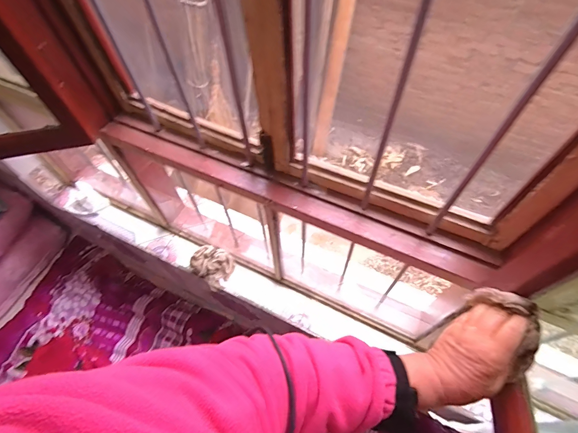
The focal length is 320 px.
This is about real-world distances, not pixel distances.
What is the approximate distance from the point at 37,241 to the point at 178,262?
2.700 ft

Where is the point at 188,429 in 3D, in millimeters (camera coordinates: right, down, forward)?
(-61, 130, 196)

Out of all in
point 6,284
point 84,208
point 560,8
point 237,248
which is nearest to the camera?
point 237,248

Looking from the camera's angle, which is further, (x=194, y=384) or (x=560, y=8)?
(x=560, y=8)

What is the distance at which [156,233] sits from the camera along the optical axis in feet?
3.664

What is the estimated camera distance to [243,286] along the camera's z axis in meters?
1.009

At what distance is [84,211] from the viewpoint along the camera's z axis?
1.175m

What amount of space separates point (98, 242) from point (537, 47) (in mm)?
2800

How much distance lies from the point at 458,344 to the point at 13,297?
176.3cm

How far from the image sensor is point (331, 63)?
2.555 meters

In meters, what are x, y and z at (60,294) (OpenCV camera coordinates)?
(-1.001, 0.341, 1.405)

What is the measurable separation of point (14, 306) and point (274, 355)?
1.653m

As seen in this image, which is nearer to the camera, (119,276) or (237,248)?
(237,248)

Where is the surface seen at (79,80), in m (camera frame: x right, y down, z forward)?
(-0.420, -0.274, 0.643)

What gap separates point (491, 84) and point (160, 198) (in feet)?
7.753

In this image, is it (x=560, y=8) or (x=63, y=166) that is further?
(x=560, y=8)

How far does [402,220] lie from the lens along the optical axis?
568 millimetres

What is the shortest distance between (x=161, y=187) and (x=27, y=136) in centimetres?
54.2

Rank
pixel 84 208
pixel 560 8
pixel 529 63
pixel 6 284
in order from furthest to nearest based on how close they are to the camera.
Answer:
pixel 529 63, pixel 560 8, pixel 6 284, pixel 84 208

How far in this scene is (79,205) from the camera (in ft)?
3.855

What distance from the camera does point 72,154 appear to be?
1190 millimetres

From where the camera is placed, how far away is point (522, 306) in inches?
15.07

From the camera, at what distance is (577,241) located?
0.305 m
